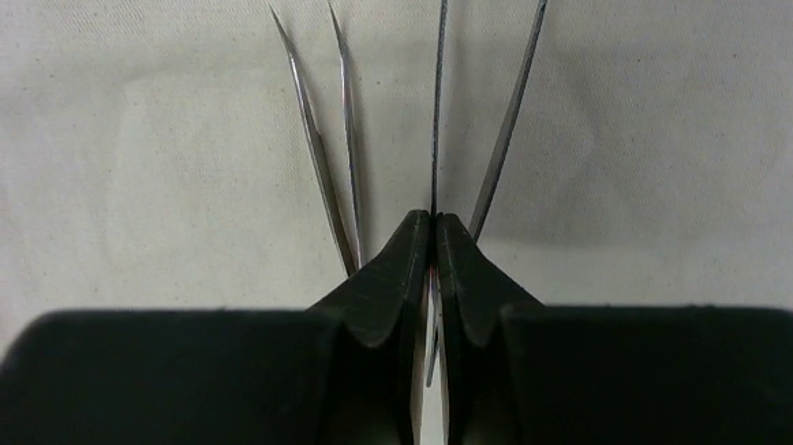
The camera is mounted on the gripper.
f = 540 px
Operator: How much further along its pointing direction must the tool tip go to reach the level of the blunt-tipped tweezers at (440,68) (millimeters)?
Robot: 25 millimeters
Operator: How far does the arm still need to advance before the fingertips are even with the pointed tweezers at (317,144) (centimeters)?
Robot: 1.5 centimeters
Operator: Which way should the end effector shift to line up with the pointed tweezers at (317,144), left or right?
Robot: Left
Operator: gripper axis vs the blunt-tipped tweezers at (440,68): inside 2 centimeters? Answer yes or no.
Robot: No
